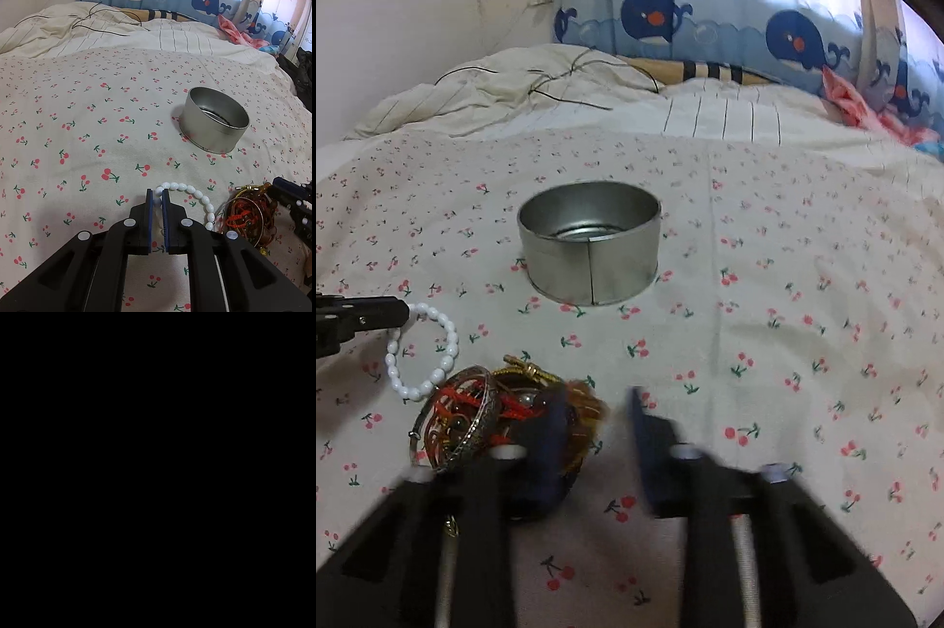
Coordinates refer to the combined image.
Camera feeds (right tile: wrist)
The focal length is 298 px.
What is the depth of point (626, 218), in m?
0.227
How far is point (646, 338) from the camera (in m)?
0.168
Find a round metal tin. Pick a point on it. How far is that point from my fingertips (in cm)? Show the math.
Where the fingertips would meet: pixel (599, 406), depth: about 12.9 cm
Round metal tin: pixel (590, 241), depth: about 15.9 cm
Ahead = object depth - fingertip depth = 15.9 - 12.9 = 3.0 cm
Right of the fingertips: about -0.5 cm
Down from the fingertips: about -8.2 cm
Total distance = sqrt(ahead^2 + right^2 + down^2) = sqrt(3.0^2 + (-0.5)^2 + (-8.2)^2) = 8.7 cm
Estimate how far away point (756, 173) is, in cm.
29.2
